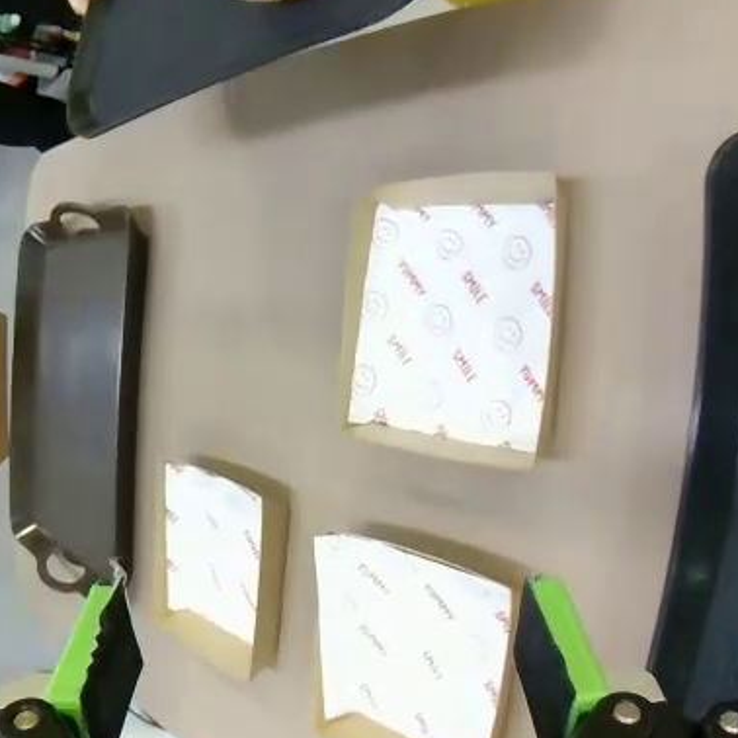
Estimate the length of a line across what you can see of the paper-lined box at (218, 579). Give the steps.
True size ≈ 15.6 cm
Endpoints: (211, 662), (229, 465)
Size in pixels = sqrt((229 - 211)^2 + (662 - 465)^2) = 198 px
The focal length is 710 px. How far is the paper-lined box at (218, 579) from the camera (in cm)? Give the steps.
Depth = focal length * true size / size in pixels = 710 * 15.6 / 198 = 55.9 cm
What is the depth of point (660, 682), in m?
0.279
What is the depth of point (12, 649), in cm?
320.6
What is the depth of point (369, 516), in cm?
44.2
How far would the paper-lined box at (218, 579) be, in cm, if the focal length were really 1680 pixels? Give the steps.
Depth = focal length * true size / size in pixels = 1680 * 15.6 / 198 = 132.4 cm
